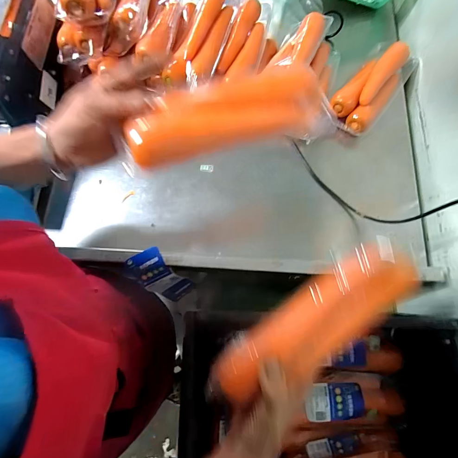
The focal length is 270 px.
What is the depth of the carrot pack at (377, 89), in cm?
54.2
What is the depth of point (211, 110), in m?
0.268
